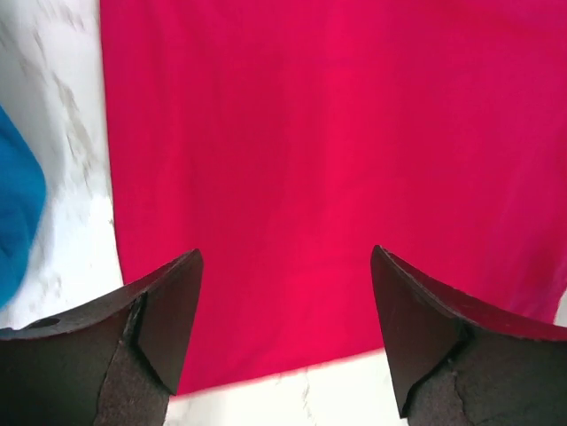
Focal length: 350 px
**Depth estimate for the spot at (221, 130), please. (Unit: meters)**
approximately 0.344 m

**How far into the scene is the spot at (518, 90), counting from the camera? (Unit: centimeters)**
approximately 47.2 cm

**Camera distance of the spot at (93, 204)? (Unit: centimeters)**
approximately 31.4 cm

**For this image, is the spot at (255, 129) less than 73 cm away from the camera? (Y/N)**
Y

